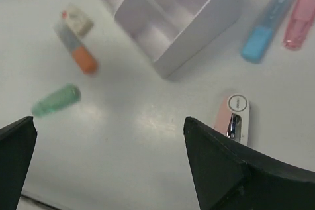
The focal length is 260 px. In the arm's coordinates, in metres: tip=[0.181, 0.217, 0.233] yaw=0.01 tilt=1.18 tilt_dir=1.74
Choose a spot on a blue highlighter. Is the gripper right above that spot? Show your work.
Blue highlighter: pixel (265, 26)
Going straight down, the gripper lands at: (174, 147)
Error right in the image ≈ 0.129 m
Error up in the image ≈ 0.152 m
Image right, in the arm's axes = (cos(yaw), sin(yaw)) = (cos(0.01), sin(0.01)) = (1.000, 0.010)
Image up, in the arm's axes = (-sin(yaw), cos(yaw)) = (-0.010, 1.000)
Move = error right × image right + error up × image up = 0.129 × (1.000, 0.010) + 0.152 × (-0.010, 1.000) = (0.127, 0.153) m
Target = tip + move = (0.181, 0.217) + (0.127, 0.153) = (0.308, 0.370) m
Length of the move = √(0.127² + 0.153²) = 0.199 m
Lined up (within 0.02 m)? 0.199 ≥ 0.02, so no
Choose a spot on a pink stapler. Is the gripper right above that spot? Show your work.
Pink stapler: pixel (232, 119)
Going straight down, the gripper lands at: (174, 147)
Error right in the image ≈ 0.075 m
Error up in the image ≈ 0.029 m
Image right, in the arm's axes = (cos(yaw), sin(yaw)) = (cos(0.01), sin(0.01)) = (1.000, 0.010)
Image up, in the arm's axes = (-sin(yaw), cos(yaw)) = (-0.010, 1.000)
Move = error right × image right + error up × image up = 0.075 × (1.000, 0.010) + 0.029 × (-0.010, 1.000) = (0.075, 0.030) m
Target = tip + move = (0.181, 0.217) + (0.075, 0.030) = (0.256, 0.247) m
Length of the move = √(0.075² + 0.030²) = 0.081 m
Lined up (within 0.02 m)? 0.081 ≥ 0.02, so no
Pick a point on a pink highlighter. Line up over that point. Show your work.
Pink highlighter: pixel (304, 9)
Going straight down, the gripper lands at: (174, 147)
Error right in the image ≈ 0.177 m
Error up in the image ≈ 0.169 m
Image right, in the arm's axes = (cos(yaw), sin(yaw)) = (cos(0.01), sin(0.01)) = (1.000, 0.010)
Image up, in the arm's axes = (-sin(yaw), cos(yaw)) = (-0.010, 1.000)
Move = error right × image right + error up × image up = 0.177 × (1.000, 0.010) + 0.169 × (-0.010, 1.000) = (0.175, 0.171) m
Target = tip + move = (0.181, 0.217) + (0.175, 0.171) = (0.356, 0.388) m
Length of the move = √(0.175² + 0.171²) = 0.245 m
Already lined up (within 0.02 m)? 0.245 ≥ 0.02, so no
